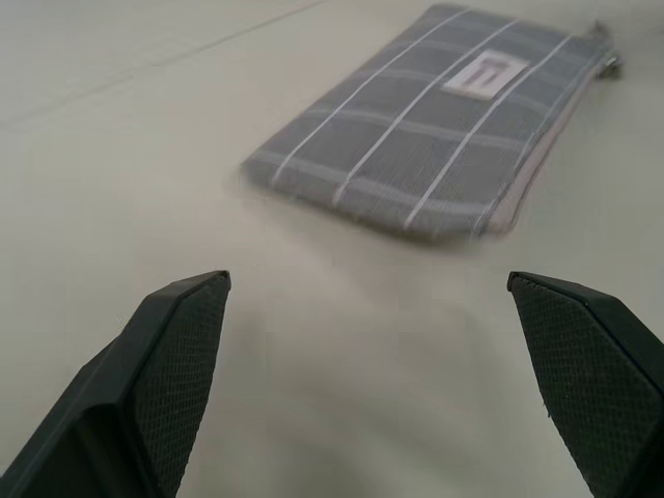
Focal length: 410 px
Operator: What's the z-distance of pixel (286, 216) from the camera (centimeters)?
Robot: 17.6 centimeters
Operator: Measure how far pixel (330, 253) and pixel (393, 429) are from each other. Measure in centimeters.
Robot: 7.1 centimeters
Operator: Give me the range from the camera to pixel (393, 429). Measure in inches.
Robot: 4.5 inches
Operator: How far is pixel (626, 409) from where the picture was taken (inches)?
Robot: 2.4 inches
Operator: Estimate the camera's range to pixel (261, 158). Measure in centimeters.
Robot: 19.6 centimeters
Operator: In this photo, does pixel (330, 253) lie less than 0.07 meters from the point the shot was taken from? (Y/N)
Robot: N
